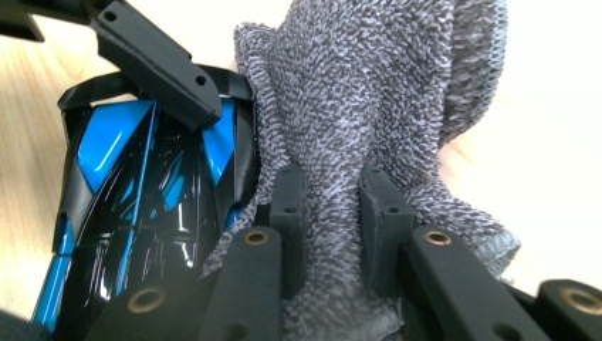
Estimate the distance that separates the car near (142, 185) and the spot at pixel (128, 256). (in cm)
That's roughly 2.2cm.
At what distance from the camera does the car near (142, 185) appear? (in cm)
Somewhere near 9.3cm.
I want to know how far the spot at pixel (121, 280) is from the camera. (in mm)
I'd say 76mm.
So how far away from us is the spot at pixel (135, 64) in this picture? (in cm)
The spot at pixel (135, 64) sits about 8.7cm away.
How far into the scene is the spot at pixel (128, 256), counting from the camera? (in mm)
81mm from the camera.
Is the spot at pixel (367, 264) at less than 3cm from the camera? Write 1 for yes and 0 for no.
0
